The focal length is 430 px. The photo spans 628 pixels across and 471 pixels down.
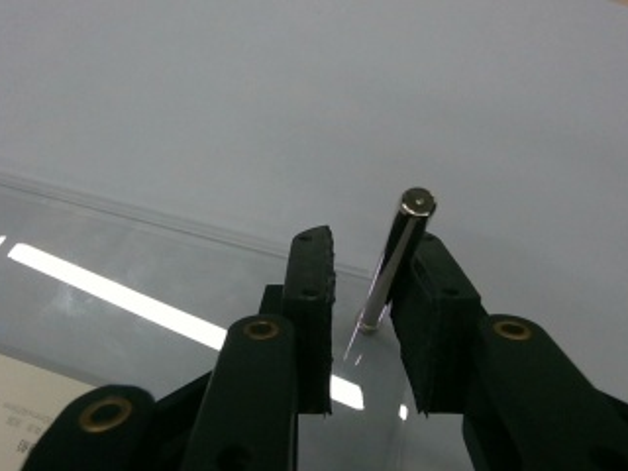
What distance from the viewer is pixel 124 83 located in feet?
0.565

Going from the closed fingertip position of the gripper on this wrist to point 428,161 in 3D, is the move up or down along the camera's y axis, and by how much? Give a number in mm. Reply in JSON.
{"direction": "up", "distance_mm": 34}

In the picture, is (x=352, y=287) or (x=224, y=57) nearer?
(x=352, y=287)

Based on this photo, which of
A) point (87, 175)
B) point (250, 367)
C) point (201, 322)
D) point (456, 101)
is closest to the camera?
point (250, 367)

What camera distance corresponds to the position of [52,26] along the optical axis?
0.186 metres

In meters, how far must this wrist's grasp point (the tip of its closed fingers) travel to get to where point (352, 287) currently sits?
0.025

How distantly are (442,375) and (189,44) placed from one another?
0.555 feet

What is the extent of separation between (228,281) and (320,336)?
69 millimetres

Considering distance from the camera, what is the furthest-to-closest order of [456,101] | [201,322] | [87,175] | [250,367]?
[456,101] > [87,175] > [201,322] > [250,367]

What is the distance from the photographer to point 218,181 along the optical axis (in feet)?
0.499

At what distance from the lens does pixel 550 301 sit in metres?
0.136

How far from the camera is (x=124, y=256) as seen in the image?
0.139 metres

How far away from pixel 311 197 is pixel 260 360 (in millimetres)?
94

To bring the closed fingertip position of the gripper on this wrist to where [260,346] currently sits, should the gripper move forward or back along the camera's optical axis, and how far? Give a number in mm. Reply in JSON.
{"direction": "back", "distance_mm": 47}

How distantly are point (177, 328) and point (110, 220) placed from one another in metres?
0.045

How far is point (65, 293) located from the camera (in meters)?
0.133

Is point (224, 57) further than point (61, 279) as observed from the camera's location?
Yes

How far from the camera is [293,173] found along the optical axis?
154 mm

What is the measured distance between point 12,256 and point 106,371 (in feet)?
0.170

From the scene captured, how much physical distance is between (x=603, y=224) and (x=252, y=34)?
0.524ft

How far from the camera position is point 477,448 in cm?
6.8

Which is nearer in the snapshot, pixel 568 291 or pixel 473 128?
pixel 568 291

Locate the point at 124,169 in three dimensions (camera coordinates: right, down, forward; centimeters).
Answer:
(-6.7, -2.3, 15.4)

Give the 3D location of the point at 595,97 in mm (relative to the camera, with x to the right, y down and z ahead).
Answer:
(120, -59, 177)

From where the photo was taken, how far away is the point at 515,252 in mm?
143

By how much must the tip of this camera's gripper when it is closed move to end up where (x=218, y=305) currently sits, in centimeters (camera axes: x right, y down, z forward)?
(-4.1, 1.5, 2.0)

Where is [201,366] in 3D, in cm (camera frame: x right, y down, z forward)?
(-3.2, 3.8, 12.4)
